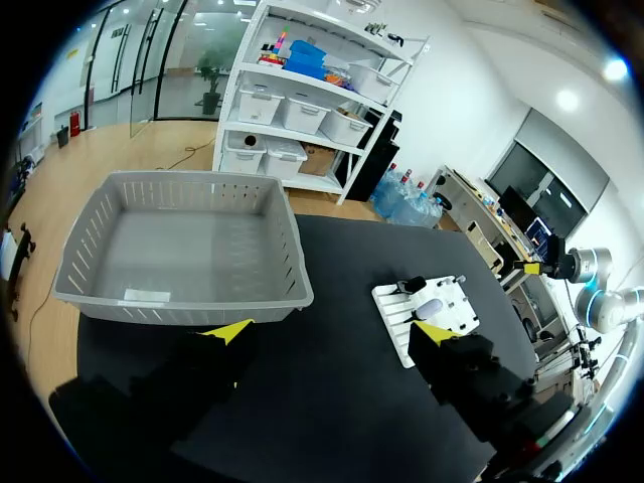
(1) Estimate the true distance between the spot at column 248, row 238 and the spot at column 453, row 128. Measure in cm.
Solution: 274.4 cm
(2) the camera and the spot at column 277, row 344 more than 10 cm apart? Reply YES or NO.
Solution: YES
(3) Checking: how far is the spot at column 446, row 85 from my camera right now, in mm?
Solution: 1536 mm
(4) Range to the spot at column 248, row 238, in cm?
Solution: 34.3 cm
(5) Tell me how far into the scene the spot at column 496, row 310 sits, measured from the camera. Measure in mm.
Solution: 515 mm
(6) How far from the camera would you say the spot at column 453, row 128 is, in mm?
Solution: 2006 mm
